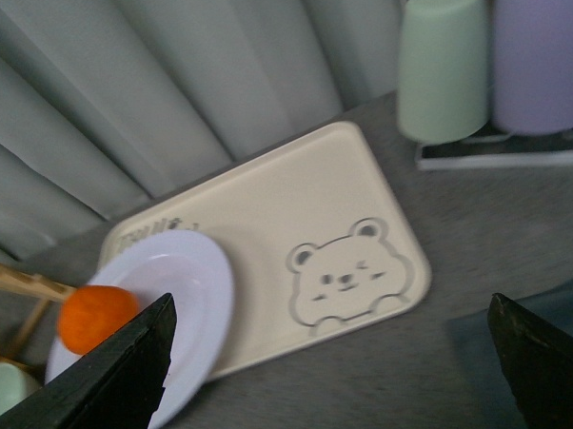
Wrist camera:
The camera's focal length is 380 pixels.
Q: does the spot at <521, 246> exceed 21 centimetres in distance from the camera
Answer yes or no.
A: Yes.
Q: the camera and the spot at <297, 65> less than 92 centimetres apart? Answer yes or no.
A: Yes.
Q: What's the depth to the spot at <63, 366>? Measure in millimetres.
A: 402
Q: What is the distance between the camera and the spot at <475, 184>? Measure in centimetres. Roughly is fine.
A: 37
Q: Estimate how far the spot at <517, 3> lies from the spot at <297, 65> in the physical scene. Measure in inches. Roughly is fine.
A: 10
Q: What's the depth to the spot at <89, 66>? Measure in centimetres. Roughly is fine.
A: 41
